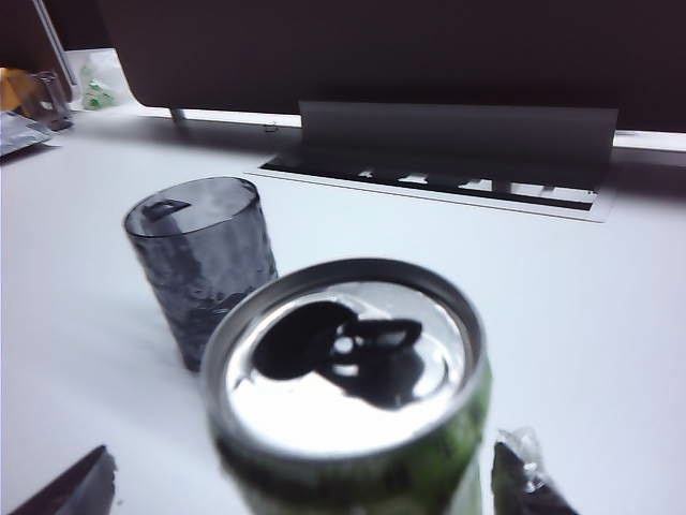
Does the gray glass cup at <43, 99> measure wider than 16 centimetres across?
no

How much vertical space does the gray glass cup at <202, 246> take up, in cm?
roughly 9.9 centimetres

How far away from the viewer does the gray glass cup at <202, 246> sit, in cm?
roughly 25.4 centimetres

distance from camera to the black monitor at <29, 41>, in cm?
roughly 96.6 centimetres

